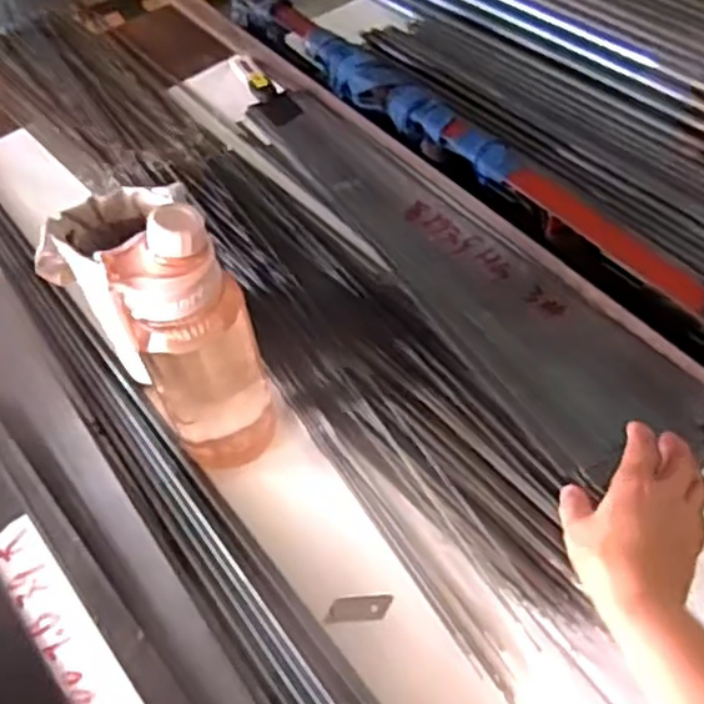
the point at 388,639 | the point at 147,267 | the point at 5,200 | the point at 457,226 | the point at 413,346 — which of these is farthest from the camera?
the point at 5,200

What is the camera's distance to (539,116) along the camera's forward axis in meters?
0.978

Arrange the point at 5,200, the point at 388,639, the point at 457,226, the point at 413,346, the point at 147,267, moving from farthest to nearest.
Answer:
1. the point at 5,200
2. the point at 457,226
3. the point at 413,346
4. the point at 388,639
5. the point at 147,267

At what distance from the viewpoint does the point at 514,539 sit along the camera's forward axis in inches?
25.15

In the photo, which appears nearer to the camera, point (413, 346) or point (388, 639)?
point (388, 639)

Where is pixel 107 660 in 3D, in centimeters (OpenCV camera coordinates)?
(-17.1, 21.6, 60.0)

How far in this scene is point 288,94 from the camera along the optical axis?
39.88 inches

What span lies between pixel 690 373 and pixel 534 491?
6.68 inches

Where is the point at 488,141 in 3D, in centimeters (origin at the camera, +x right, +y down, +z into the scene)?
(13.5, -20.8, 83.6)

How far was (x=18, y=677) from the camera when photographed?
0.592 meters

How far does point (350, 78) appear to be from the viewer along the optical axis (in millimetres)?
947

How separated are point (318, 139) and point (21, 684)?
1.998 ft

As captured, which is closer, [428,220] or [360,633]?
[360,633]

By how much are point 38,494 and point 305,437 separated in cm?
22.2

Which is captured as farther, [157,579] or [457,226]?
[457,226]

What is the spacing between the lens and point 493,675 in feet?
1.948

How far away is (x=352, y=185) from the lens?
0.897 meters

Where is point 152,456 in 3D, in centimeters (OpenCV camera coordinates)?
(-16.8, 8.7, 72.0)

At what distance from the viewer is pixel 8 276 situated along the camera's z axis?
2.891ft

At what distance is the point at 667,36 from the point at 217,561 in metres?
0.853

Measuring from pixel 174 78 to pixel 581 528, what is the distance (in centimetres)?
81.7

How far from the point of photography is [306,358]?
75.9cm

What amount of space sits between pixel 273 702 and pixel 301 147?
586 millimetres
